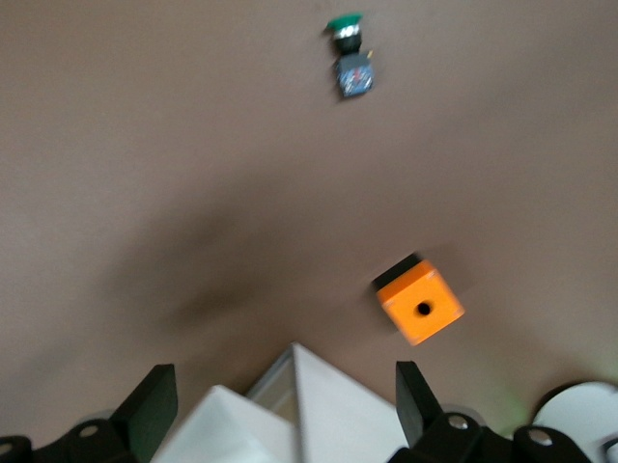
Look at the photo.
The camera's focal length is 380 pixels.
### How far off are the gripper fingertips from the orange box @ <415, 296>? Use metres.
0.321 m.

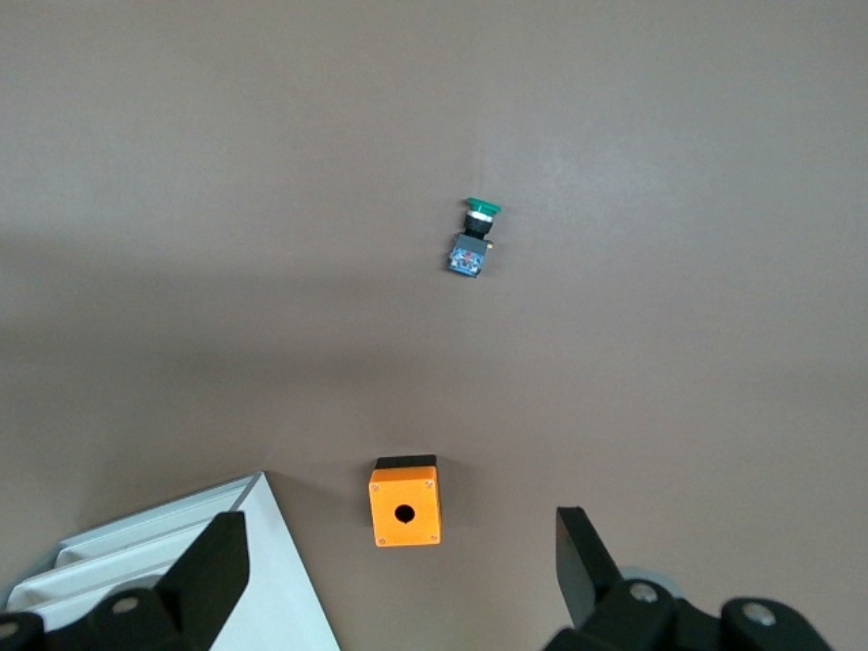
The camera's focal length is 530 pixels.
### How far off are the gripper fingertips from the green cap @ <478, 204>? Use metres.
0.424 m.

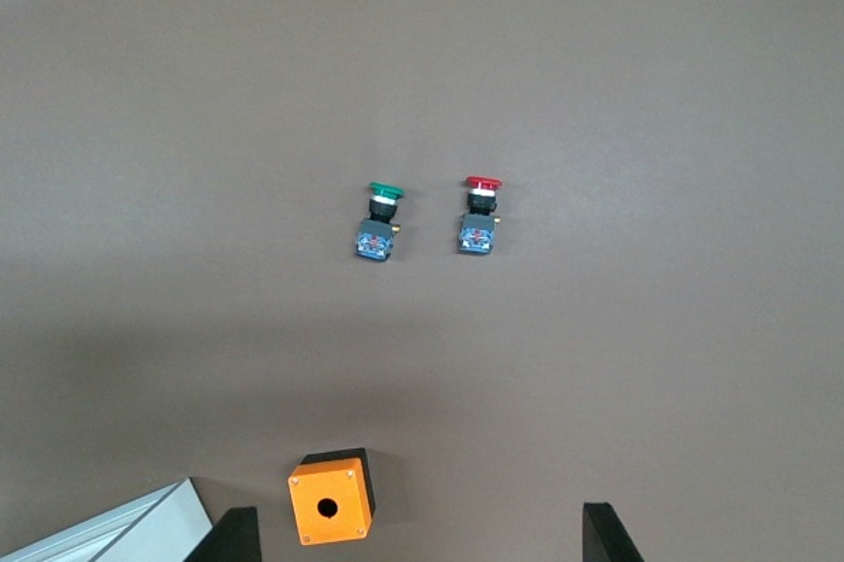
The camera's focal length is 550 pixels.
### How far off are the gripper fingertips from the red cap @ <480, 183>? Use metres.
0.449 m.

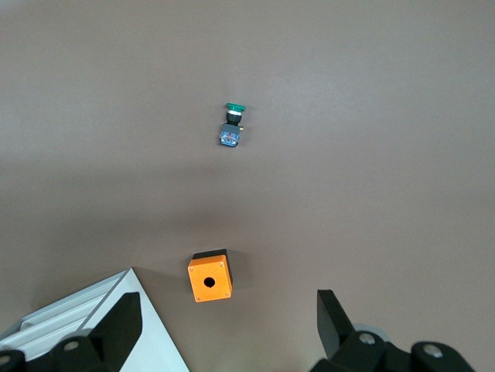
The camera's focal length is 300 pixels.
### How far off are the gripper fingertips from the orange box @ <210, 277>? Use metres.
0.440 m.

